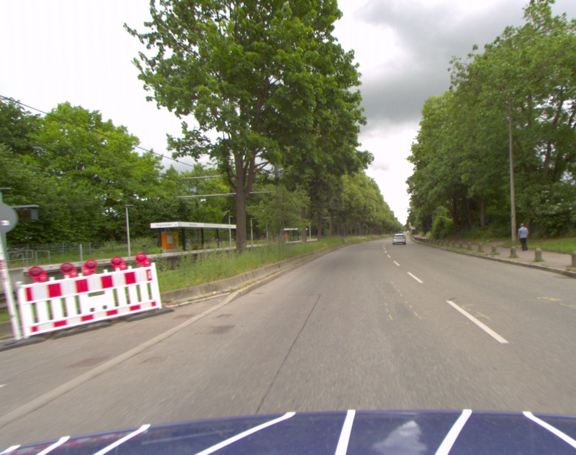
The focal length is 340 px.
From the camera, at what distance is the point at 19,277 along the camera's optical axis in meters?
19.7

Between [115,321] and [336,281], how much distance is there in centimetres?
680

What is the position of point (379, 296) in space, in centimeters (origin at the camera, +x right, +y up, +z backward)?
(251, -184, -880)

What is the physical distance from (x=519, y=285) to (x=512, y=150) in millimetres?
17711

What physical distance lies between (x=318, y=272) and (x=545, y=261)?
1024cm

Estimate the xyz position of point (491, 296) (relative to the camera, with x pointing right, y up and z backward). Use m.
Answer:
(5.13, -1.74, -7.74)

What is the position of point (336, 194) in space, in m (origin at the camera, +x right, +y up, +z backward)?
(5.29, 3.35, -34.59)

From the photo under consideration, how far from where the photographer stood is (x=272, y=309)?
8.01m

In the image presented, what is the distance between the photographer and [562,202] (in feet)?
68.0

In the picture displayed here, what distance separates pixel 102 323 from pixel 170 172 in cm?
4336

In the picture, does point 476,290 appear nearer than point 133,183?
Yes

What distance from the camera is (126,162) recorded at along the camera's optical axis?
41.7m

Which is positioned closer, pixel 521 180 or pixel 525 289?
pixel 525 289

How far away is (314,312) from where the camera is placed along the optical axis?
7377 mm

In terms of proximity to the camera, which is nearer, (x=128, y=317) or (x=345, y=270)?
(x=128, y=317)

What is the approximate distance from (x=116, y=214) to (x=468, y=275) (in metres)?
38.3

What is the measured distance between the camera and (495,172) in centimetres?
2546

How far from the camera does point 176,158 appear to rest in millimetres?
14227

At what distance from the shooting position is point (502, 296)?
7.84 metres

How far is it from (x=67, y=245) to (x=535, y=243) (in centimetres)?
3549

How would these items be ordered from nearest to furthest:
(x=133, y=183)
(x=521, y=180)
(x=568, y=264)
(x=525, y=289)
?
(x=525, y=289) → (x=568, y=264) → (x=521, y=180) → (x=133, y=183)

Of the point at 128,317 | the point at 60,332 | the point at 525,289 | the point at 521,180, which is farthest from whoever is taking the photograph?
the point at 521,180

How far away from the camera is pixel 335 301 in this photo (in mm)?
8469
